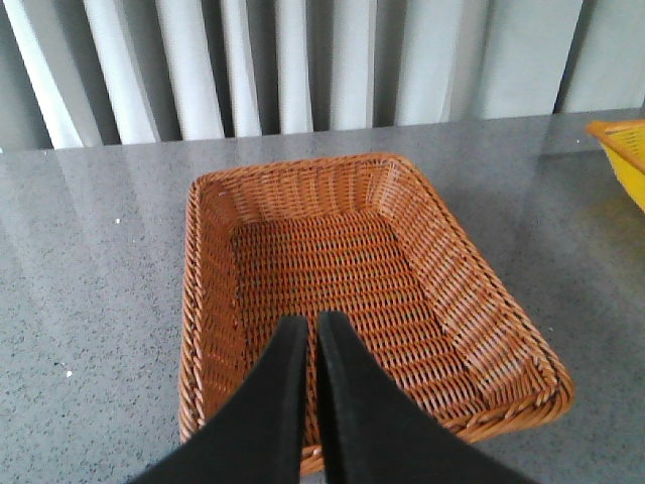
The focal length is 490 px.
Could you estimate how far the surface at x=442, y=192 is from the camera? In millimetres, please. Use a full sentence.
Along the camera's viewing axis, the surface at x=442, y=192 is 613 mm out.
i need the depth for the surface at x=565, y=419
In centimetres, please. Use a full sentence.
From the viewpoint of this photo, the surface at x=565, y=419 is 36.4 cm away.
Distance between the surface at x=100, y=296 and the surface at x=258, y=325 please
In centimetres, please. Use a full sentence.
Between the surface at x=100, y=296 and the surface at x=258, y=325, the distance is 16.2 cm.
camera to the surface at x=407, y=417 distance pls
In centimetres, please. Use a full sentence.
In camera coordinates, the surface at x=407, y=417 has a depth of 7.0 cm.
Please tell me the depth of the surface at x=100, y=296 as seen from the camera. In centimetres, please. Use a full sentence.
The distance between the lens and the surface at x=100, y=296 is 46.8 cm.
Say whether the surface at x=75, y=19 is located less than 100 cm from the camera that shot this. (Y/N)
Y.
